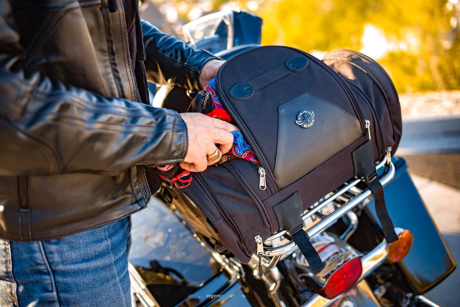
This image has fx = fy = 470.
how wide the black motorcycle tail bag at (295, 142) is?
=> Roughly 0.427 metres
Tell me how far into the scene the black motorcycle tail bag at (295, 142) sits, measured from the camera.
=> Roughly 0.829 metres
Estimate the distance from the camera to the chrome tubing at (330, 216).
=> Roughly 0.867 metres
